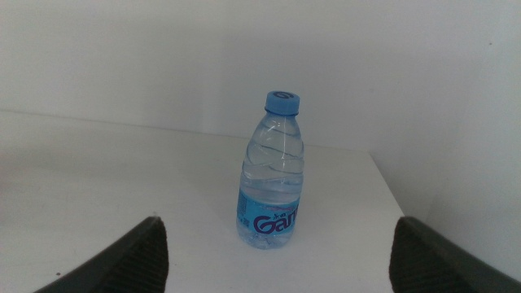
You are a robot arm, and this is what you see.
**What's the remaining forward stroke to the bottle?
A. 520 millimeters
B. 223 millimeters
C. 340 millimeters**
B.

